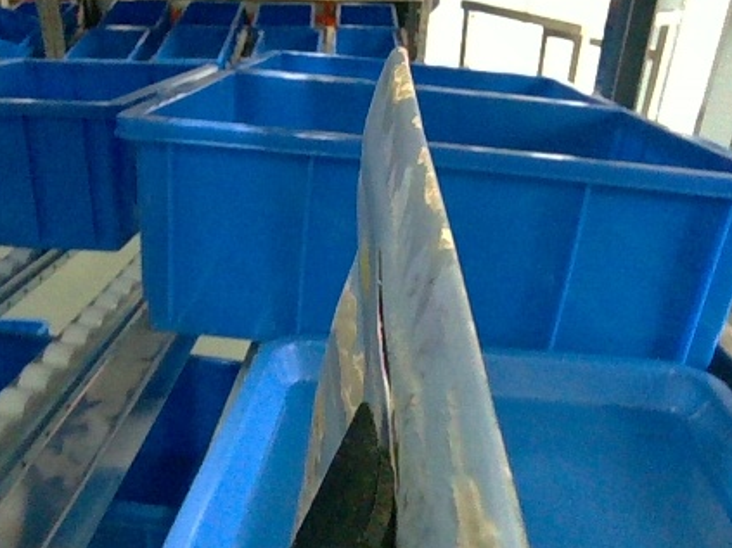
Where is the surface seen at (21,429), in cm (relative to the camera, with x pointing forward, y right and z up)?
(46.9, -23.8, -10.8)

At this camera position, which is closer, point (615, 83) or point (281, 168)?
point (281, 168)

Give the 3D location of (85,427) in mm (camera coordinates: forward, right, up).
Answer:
(421, -173, -95)

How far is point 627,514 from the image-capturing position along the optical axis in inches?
16.16

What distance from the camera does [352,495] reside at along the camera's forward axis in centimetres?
7.5

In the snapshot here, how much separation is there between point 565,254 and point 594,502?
16.0cm

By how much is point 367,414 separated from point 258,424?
362 mm

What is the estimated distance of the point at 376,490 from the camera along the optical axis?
0.08 m

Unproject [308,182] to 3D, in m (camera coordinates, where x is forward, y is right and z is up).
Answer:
(0.458, -0.038, 0.061)

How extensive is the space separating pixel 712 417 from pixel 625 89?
53.4 cm

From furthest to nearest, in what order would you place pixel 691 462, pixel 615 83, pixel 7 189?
pixel 615 83 → pixel 7 189 → pixel 691 462

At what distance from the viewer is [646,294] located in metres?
0.49

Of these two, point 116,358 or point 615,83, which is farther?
point 615,83

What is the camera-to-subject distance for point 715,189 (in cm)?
46.4

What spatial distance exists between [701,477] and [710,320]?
0.12 meters

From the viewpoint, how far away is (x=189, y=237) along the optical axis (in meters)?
0.48

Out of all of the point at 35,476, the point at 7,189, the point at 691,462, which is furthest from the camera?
the point at 7,189

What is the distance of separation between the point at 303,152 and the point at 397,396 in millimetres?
376

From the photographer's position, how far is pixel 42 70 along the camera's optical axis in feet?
3.38

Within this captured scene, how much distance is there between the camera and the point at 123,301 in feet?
2.17

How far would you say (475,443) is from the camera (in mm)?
74

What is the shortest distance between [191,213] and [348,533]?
42.5 centimetres

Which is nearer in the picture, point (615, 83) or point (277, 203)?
point (277, 203)
